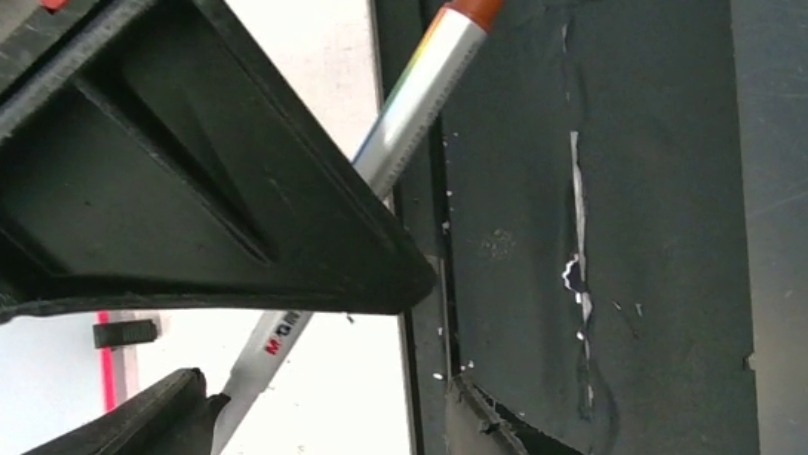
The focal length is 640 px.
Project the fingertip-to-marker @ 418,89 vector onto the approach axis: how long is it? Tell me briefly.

About 3.3cm, forward only.

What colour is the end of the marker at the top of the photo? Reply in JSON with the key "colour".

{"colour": "orange-brown"}

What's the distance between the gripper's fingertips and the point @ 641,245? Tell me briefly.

20.9cm away.

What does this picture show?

A close-up view shows a black ribbed gripper piece over a pale-barrelled pen, with a white surface on the left and a scuffed, torn dark surface on the right.

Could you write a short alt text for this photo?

A marker lies diagonally beneath a black gripper part, beside a worn dark surface.

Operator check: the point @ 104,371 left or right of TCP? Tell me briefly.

Left, as far as I can tell.

